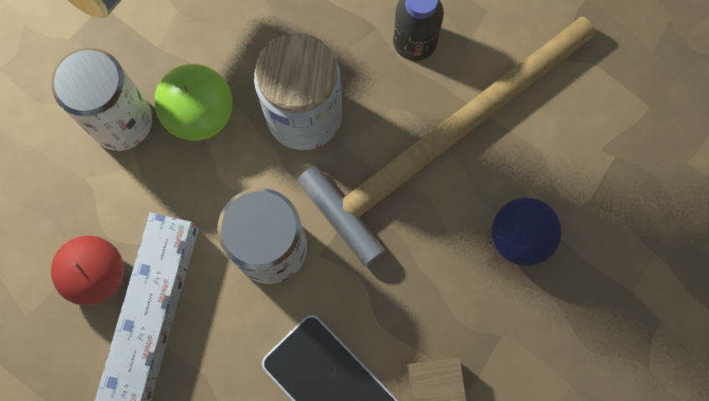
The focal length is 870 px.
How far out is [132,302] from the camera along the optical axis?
2.719 ft

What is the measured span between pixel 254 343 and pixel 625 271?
0.376 meters

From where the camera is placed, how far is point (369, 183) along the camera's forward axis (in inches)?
34.24

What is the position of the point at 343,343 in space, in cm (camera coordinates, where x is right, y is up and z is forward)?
(-1.1, -14.0, 85.2)

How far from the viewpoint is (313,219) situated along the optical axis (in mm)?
886

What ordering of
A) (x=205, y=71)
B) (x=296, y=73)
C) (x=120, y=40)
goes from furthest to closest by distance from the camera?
(x=120, y=40)
(x=205, y=71)
(x=296, y=73)

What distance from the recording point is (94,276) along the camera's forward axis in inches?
32.08

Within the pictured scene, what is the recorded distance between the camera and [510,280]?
2.862 feet

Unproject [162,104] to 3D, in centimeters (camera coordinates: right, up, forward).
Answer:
(-18.6, 9.4, 84.8)

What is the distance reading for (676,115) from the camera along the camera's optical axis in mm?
909

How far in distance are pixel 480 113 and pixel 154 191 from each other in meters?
0.342

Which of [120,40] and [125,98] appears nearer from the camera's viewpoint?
[125,98]

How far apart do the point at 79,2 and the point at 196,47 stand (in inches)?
6.57

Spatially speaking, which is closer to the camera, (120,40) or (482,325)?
(482,325)

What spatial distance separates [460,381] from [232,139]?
33.5 centimetres

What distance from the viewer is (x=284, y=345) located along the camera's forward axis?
0.851 meters

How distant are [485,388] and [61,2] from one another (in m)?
0.601

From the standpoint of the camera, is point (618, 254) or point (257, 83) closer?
point (257, 83)

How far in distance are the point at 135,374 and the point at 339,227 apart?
23.8 cm

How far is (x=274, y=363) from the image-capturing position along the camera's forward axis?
847 millimetres

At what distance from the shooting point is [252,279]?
861 mm

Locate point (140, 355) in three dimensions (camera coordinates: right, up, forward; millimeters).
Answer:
(-200, -145, 818)

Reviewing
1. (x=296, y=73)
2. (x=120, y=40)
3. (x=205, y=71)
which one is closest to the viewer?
(x=296, y=73)
